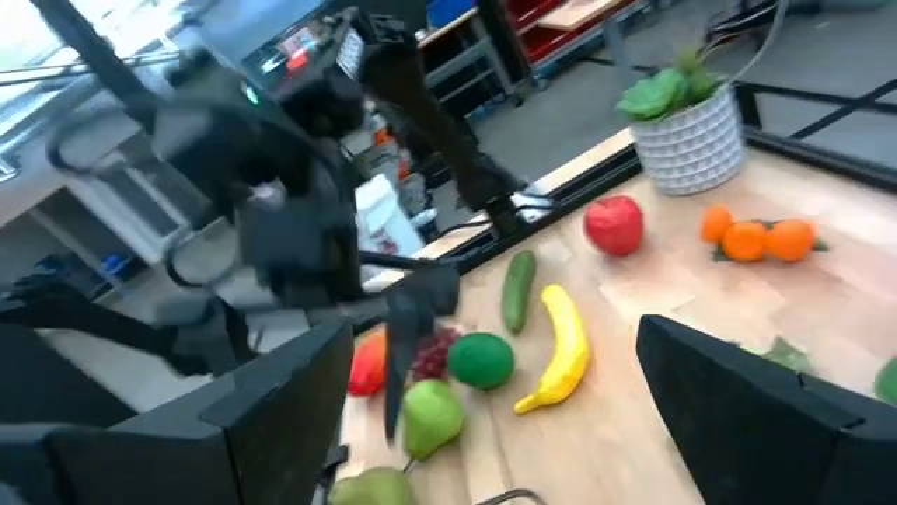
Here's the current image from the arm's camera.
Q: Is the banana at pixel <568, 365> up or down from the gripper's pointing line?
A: Move down.
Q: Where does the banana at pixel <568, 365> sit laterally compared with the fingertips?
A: 11.7 centimeters right, more or less.
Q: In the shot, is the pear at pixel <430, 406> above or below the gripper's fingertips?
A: The pear at pixel <430, 406> appears below the gripper's fingertips in the shot.
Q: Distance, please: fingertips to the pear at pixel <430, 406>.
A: Estimated at 42.9 centimeters.
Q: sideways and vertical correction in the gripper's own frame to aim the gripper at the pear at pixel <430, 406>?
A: You'd move 3.3 centimeters left and 28.2 centimeters down.
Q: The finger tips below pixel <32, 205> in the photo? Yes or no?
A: Yes.
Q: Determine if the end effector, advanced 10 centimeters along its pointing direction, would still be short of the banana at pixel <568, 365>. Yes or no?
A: yes
